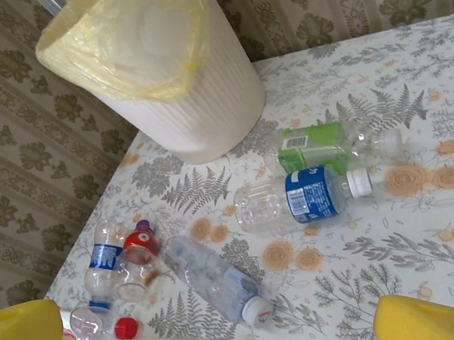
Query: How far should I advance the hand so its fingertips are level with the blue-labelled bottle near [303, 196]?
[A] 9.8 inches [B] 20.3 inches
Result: [A]
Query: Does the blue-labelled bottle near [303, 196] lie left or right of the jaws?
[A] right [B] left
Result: [A]
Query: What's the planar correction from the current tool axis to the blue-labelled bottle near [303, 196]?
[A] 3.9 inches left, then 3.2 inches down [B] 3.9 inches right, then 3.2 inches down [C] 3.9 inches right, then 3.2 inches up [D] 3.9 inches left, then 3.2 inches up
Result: [B]
